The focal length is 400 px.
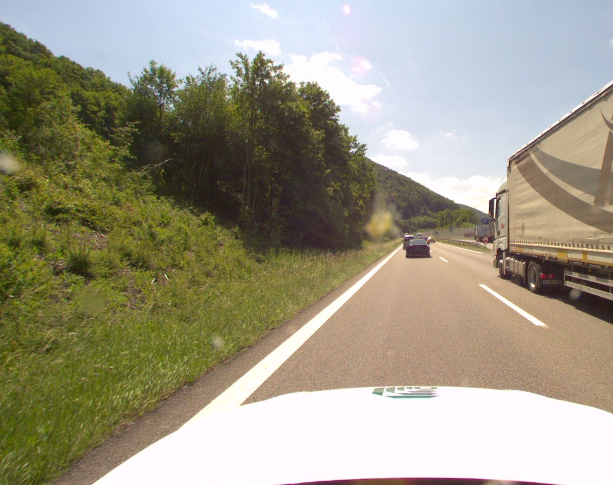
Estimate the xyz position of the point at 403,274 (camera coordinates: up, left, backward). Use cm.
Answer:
(-133, -411, -1618)

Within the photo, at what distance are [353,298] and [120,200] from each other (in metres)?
12.8

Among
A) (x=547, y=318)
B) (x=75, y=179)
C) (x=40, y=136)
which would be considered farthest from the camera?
(x=40, y=136)

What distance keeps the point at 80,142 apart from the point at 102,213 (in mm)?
12766

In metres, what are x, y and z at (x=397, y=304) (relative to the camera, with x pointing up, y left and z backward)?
(-1.42, -2.15, -9.04)

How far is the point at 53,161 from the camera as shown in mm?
21850

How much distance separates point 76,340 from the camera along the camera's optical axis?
702 cm

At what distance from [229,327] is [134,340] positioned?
124 centimetres

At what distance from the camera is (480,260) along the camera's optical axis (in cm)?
2329

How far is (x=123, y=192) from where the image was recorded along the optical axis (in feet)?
76.7

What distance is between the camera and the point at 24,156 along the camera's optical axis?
20.6 m

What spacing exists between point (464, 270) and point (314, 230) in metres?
11.7

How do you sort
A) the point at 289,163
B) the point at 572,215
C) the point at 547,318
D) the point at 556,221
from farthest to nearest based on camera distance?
the point at 289,163 > the point at 556,221 > the point at 572,215 > the point at 547,318

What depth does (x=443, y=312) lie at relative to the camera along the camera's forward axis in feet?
25.4

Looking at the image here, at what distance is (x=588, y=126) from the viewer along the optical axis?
248 inches

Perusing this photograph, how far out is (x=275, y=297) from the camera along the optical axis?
827cm

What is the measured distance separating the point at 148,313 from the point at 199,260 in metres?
6.79

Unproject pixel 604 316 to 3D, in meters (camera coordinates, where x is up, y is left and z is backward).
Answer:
(-1.39, -5.56, -6.45)

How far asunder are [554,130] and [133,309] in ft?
32.8

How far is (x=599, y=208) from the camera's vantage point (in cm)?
597

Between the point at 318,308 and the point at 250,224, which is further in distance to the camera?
the point at 250,224

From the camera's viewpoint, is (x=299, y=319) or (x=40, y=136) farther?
(x=40, y=136)
